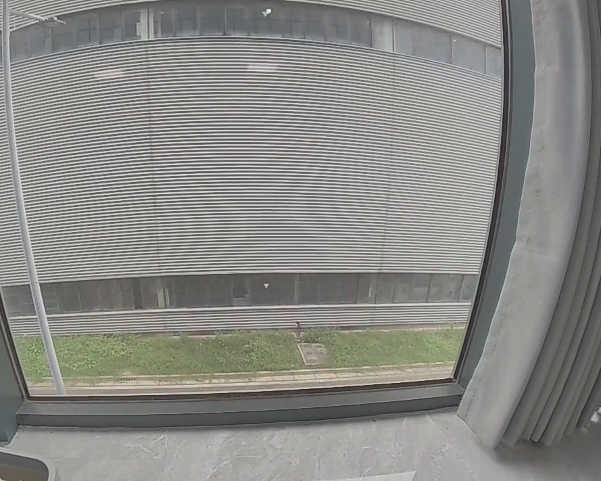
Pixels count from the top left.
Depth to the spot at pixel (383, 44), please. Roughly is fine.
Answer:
approximately 898 millimetres
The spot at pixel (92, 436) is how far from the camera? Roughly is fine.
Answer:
approximately 754 millimetres
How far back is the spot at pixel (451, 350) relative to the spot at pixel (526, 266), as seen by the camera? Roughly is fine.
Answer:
approximately 316 millimetres
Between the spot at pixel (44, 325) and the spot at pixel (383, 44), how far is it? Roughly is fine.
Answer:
approximately 1169 millimetres
